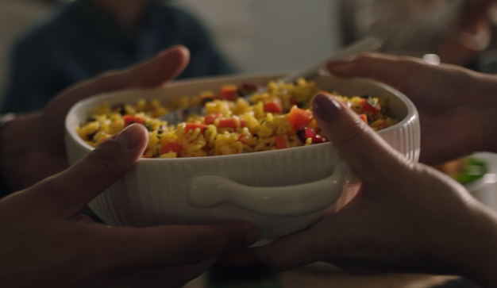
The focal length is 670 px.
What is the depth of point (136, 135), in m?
0.46
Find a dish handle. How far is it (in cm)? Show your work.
Location: (271, 195)
Opposite edges: (189, 195), (341, 192)
Apparent span = √((341 - 189)² + (195 - 192)²) = 152 px
Actual span ≈ 10.1 cm
Depth = focal length · actual span / apparent span = 670 · 10.1 / 152 = 44.5 cm
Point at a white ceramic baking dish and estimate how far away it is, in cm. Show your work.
Location: (240, 177)
Opposite edges: (71, 163), (418, 151)
Apparent span = √((418 - 71)² + (163 - 151)²) = 347 px
Actual span ≈ 23.6 cm
Depth = focal length · actual span / apparent span = 670 · 23.6 / 347 = 45.6 cm
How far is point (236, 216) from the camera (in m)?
0.46
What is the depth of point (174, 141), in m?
0.50
